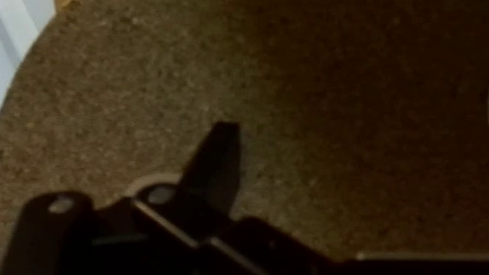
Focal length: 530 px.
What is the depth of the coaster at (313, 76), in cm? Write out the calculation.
True span ~ 14.1 cm
Edges: (9, 87), (487, 88)
Apparent span = sqrt((487 - 9)**2 + (88 - 87)**2) = 478 px
Depth = focal length * true span / apparent span = 530 * 14.1 / 478 = 15.6 cm
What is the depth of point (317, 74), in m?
0.156
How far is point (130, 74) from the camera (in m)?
0.157
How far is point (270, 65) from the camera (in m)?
0.157
